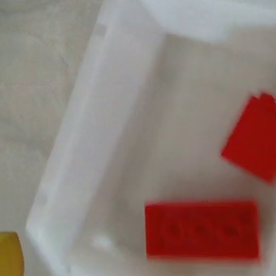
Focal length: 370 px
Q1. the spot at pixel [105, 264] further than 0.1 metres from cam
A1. yes

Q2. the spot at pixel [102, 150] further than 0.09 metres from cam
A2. yes

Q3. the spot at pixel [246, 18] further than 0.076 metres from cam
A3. yes

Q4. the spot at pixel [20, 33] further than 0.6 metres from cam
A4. no

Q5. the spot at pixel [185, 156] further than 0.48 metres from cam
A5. no

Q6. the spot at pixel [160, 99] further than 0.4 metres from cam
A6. no

